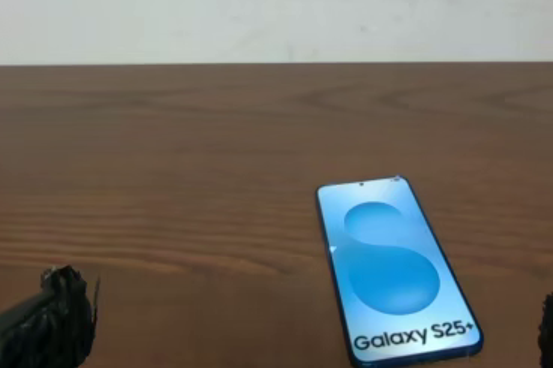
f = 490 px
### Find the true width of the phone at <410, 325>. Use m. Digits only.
0.073

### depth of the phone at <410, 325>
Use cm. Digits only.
27.5

